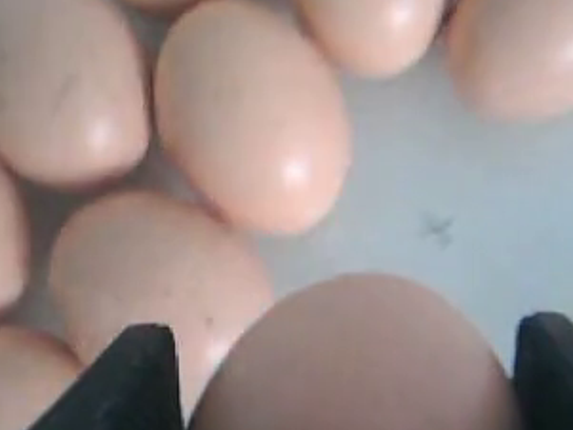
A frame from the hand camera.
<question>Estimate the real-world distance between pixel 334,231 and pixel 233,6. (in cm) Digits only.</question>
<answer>6.7</answer>
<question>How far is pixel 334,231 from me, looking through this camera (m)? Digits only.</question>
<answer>0.246</answer>
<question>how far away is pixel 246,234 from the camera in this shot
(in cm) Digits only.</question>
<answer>24.7</answer>
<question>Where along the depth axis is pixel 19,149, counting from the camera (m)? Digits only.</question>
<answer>0.217</answer>
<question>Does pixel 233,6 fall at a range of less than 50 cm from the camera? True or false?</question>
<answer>true</answer>
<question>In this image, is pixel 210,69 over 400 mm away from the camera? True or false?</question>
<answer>false</answer>
